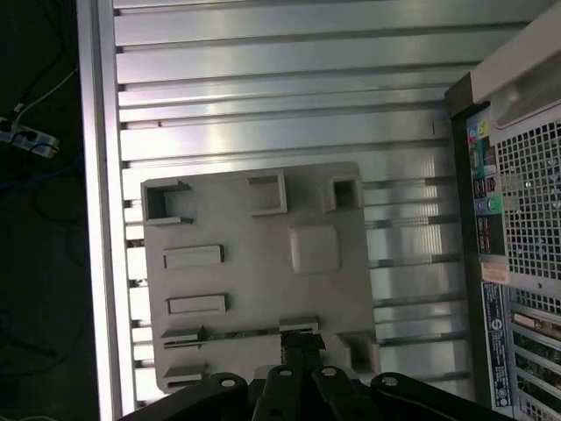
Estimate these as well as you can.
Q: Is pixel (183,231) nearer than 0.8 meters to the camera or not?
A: Yep
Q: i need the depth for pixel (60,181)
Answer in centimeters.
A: Approximately 116.0 centimeters
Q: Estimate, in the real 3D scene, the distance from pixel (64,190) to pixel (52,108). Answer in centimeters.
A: Approximately 28.8 centimeters
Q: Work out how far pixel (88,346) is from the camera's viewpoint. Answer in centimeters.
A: Approximately 114.4 centimeters
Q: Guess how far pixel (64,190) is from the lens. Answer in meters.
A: Approximately 1.160 meters
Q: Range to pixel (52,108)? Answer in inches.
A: Approximately 46.2 inches
